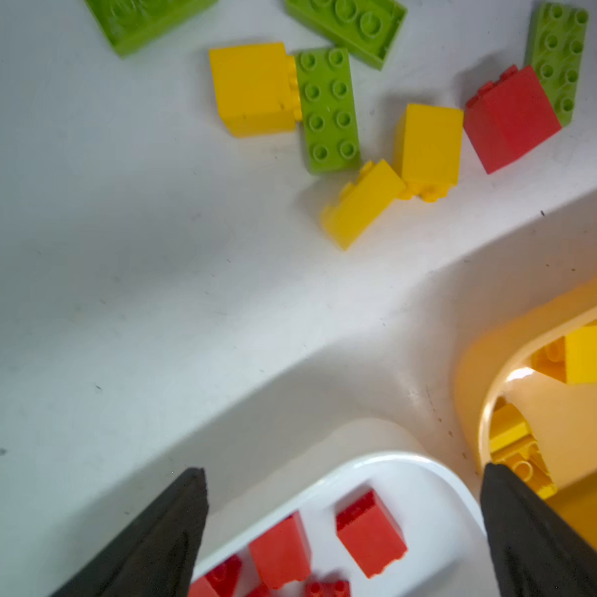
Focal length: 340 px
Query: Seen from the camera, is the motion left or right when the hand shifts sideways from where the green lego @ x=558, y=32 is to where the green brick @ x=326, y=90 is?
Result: Left.
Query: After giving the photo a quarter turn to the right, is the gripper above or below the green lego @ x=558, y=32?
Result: Above.
